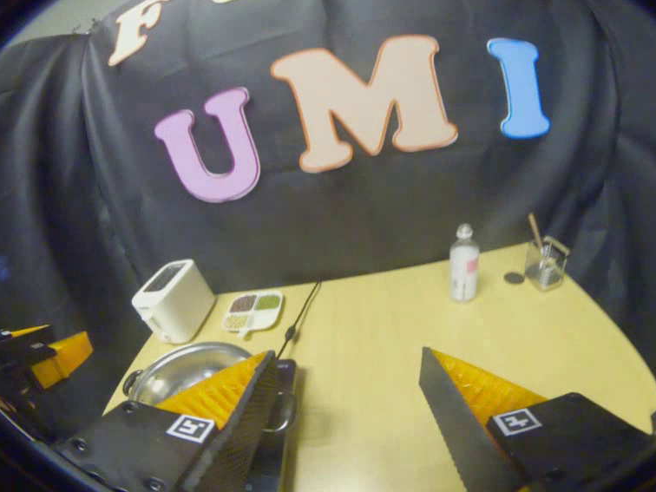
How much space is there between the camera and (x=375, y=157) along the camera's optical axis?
1.847 ft

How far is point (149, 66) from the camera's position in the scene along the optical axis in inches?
15.62

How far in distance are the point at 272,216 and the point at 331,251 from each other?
17.7 cm

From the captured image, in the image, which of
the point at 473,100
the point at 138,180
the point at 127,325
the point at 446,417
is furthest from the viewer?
the point at 127,325

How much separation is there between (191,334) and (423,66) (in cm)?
90.8

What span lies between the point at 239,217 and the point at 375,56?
515mm

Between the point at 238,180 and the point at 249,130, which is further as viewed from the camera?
the point at 238,180

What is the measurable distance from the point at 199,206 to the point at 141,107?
1.063 feet

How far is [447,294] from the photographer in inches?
23.43

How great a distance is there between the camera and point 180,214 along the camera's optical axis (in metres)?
0.63

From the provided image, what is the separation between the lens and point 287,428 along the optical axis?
32.8cm

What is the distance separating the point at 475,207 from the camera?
0.61 metres

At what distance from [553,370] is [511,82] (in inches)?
26.51

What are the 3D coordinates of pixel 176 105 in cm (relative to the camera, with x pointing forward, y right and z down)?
(47.0, -33.9, -34.5)

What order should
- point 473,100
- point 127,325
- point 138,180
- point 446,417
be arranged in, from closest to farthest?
1. point 446,417
2. point 473,100
3. point 138,180
4. point 127,325

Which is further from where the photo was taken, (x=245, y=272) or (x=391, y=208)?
(x=245, y=272)

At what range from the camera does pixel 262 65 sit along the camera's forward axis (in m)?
0.45

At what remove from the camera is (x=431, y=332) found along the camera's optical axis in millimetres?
501

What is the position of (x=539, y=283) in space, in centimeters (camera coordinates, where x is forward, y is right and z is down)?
(49.8, 48.1, 10.0)

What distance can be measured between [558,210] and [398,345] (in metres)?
0.63

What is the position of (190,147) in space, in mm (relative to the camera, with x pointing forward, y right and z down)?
(531, -310, -247)

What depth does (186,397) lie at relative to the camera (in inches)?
3.40

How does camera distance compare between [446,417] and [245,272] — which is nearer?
[446,417]
